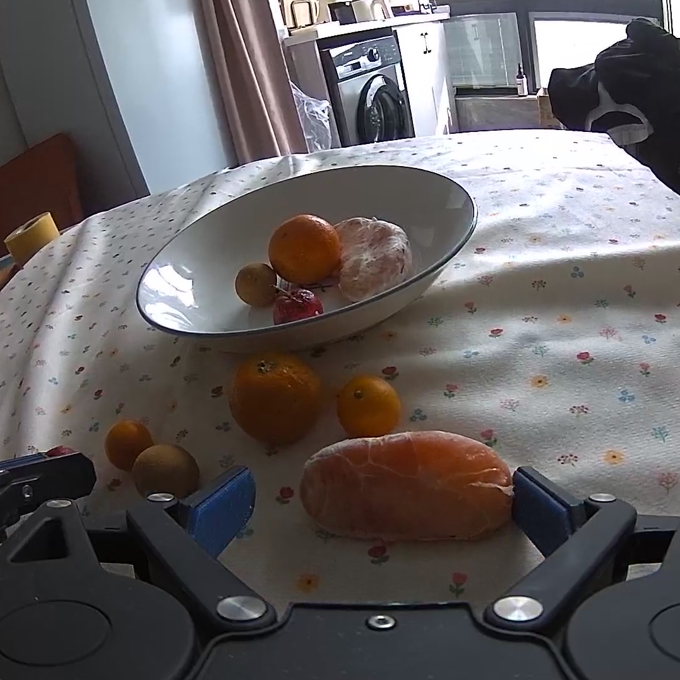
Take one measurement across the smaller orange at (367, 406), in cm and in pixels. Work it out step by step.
True size: about 2.5 cm
Endpoints: (337, 406), (400, 406)
Size in pixels = 400 - 337 = 63 px
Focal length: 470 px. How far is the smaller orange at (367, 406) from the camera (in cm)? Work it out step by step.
Distance = focal length * true size / size in pixels = 470 * 2.5 / 63 = 18.7 cm
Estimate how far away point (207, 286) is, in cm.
29.3
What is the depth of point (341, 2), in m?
1.745
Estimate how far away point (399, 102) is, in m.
1.914
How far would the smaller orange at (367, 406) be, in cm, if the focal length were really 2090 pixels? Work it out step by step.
Distance = focal length * true size / size in pixels = 2090 * 2.5 / 63 = 82.9 cm
